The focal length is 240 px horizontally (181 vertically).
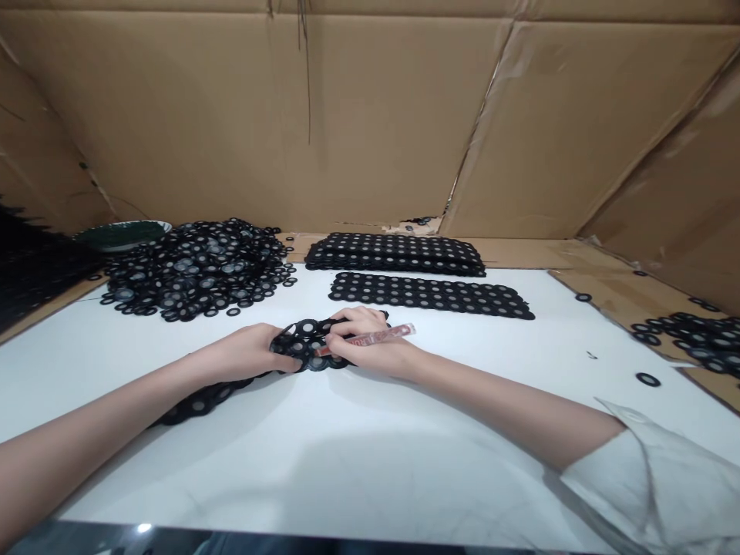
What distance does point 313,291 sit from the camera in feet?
1.305

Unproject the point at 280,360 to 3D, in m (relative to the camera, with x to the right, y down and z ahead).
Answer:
(-0.087, 0.106, 0.227)

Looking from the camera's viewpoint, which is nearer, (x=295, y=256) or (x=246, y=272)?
(x=246, y=272)

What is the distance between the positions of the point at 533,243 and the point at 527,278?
0.712 feet

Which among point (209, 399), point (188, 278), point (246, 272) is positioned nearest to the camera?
point (209, 399)

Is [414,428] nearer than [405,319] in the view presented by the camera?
Yes

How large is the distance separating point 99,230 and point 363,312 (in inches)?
25.12

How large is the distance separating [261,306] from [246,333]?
137 mm

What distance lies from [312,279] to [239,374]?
253 millimetres

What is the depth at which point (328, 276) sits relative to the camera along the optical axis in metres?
0.439

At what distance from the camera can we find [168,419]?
20.0cm

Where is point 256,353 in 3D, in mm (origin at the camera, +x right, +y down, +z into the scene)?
(-103, 92, 211)

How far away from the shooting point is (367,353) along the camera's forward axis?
0.230 meters

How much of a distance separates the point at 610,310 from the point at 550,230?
0.321 m

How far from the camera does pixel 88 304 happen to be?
1.070ft

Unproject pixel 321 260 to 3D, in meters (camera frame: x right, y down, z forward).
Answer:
(-0.093, -0.042, 0.455)

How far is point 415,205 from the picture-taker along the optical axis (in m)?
0.694

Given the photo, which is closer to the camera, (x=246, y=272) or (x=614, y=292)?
(x=246, y=272)

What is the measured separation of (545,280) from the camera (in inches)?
18.83

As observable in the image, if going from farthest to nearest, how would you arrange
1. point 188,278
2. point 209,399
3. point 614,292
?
point 614,292, point 188,278, point 209,399

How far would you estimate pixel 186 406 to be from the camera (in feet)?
0.670

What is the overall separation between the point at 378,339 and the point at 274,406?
0.131m

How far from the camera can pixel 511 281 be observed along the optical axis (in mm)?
470
